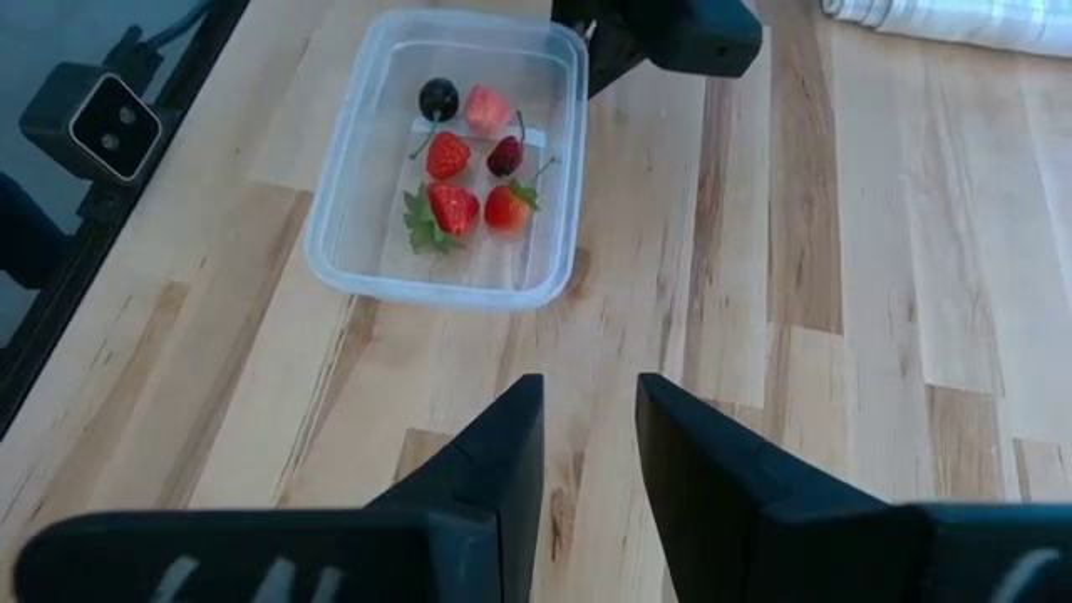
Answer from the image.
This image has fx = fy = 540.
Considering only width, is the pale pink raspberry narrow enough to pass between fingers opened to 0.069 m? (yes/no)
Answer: Yes
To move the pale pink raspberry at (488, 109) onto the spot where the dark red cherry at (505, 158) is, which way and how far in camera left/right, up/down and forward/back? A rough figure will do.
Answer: Right: 0.01 m / down: 0.03 m / back: 0.01 m
